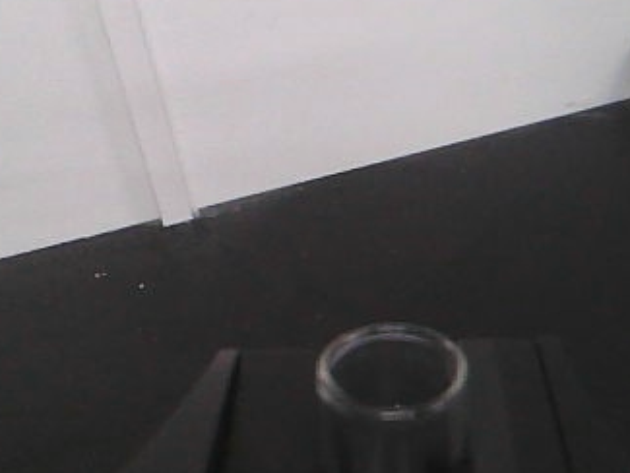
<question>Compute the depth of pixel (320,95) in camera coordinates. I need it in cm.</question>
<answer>Approximately 78.4 cm</answer>
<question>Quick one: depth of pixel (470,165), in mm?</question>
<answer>Approximately 804 mm</answer>
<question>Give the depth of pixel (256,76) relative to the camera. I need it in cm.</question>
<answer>Approximately 76.0 cm</answer>
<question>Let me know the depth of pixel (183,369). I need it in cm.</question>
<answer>Approximately 65.7 cm</answer>
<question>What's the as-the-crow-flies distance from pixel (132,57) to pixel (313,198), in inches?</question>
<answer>Approximately 7.4 in</answer>
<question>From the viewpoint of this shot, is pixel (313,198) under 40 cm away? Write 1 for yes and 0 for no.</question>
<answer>0</answer>
